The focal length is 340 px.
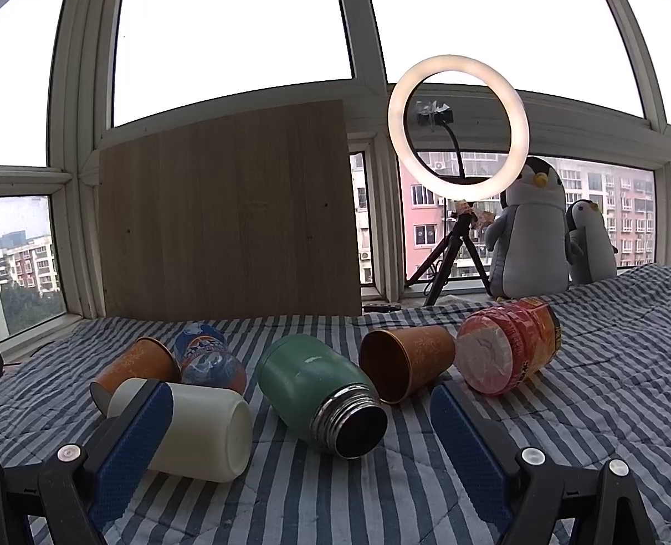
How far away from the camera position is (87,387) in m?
0.333

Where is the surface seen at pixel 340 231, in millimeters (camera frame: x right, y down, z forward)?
(9, -72, 603)

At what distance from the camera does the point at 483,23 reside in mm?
607

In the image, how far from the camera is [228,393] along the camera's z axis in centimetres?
22.7

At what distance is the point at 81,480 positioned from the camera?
53 mm

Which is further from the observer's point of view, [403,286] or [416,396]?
[403,286]

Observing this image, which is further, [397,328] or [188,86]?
[188,86]

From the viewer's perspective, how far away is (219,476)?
0.649ft

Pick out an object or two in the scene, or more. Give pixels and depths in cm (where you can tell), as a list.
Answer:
- orange cup (406,360)
- striped blanket (354,524): 16.9 cm
- white cup (193,430): 19.7 cm
- green bottle (318,391): 23.5 cm

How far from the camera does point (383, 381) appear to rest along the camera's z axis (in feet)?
1.081

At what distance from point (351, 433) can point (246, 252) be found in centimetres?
45.1

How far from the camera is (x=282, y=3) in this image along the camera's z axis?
1.977ft

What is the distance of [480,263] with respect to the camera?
0.634 m

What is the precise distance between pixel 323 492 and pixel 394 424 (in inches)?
3.91

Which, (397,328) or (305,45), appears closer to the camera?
(397,328)

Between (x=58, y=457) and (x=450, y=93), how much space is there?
0.730 m

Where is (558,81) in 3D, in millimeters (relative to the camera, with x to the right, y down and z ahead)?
(581, -486, 630)

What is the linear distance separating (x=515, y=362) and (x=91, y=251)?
877 mm
